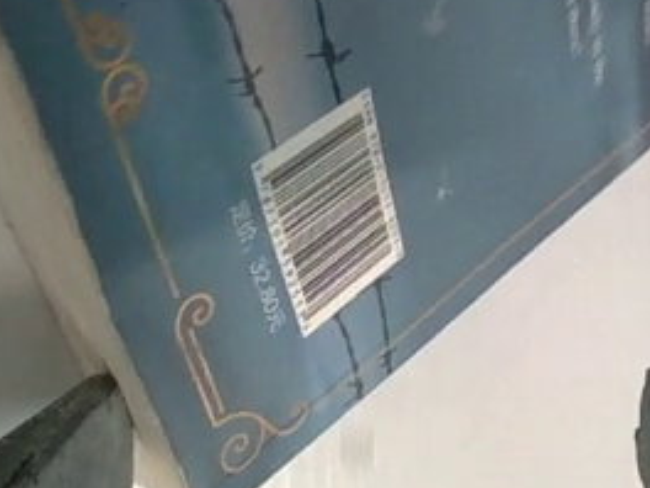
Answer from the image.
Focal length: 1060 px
Could you estimate how far pixel (427,368) is from the camera? In centimeters, please. A rough figure will do.
~21cm

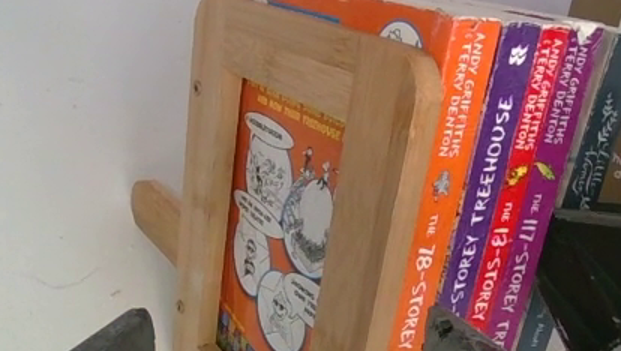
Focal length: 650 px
Could you estimate how far pixel (95,236) is from the camera? In centimeters, please. A rough figure will do.
~37cm

